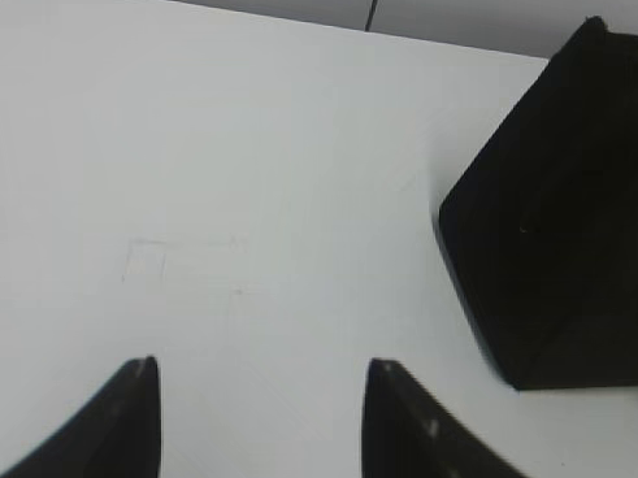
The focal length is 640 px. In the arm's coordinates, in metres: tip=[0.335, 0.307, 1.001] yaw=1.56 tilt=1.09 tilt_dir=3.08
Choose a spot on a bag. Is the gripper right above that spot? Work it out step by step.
Bag: pixel (561, 229)
Spot straight below the gripper: below the picture
Gap right in the picture ≈ 0.168 m
Gap up in the picture ≈ 0.170 m
Picture right, in the arm's axes = (cos(yaw), sin(yaw)) = (cos(1.56), sin(1.56)) = (0.011, 1.000)
Picture up, in the arm's axes = (-sin(yaw), cos(yaw)) = (-1.000, 0.011)
Move = gap right × picture right + gap up × picture up = 0.168 × (0.011, 1.000) + 0.170 × (-1.000, 0.011) = (-0.168, 0.170) m
New position = tip + move = (0.335, 0.307) + (-0.168, 0.170) = (0.167, 0.477) m
Length of the move = √((-0.168)² + 0.170²) = 0.239 m
Lined up (within 0.02 m)? 0.239 ≥ 0.02, so no
